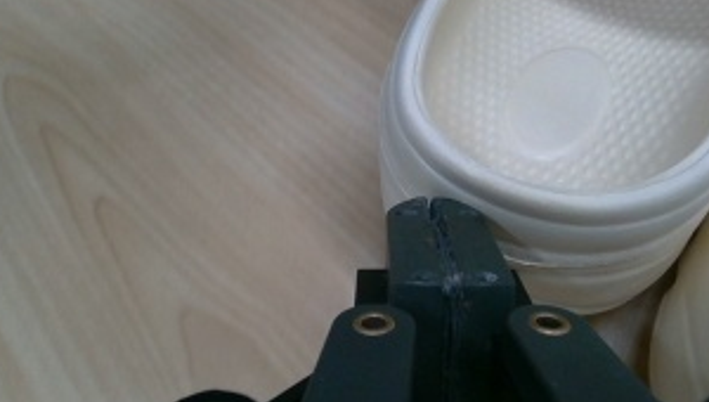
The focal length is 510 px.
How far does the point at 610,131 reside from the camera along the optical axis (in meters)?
0.12

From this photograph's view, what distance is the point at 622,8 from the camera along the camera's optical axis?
0.14m

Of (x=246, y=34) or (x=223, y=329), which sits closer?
(x=223, y=329)

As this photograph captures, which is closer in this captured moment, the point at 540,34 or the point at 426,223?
the point at 426,223

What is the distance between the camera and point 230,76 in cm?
21.3

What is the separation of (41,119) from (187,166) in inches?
2.87

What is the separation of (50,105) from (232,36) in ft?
0.26

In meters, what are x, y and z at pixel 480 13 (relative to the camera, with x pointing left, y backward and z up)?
(-0.037, -0.150, 0.055)

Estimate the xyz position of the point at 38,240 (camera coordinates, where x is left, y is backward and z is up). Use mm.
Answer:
(109, -184, -14)

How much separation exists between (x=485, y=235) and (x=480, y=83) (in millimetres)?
63

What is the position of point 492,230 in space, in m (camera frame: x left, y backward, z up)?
(-0.029, -0.104, -0.006)

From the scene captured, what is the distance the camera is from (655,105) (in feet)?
0.40

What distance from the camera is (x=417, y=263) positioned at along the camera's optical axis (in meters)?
0.08

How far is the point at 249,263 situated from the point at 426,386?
0.319 ft

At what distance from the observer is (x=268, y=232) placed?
171 mm

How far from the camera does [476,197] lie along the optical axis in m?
0.10

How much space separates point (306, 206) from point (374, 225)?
25 mm

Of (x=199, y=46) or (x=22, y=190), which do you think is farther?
(x=199, y=46)

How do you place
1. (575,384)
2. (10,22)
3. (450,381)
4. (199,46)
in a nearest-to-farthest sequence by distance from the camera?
(575,384)
(450,381)
(199,46)
(10,22)

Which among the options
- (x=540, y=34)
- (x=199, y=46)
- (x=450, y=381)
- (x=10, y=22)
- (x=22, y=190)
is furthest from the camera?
(x=10, y=22)

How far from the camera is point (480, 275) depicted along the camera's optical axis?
7.9 centimetres

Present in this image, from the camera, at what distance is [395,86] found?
119 millimetres

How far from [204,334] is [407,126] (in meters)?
0.09
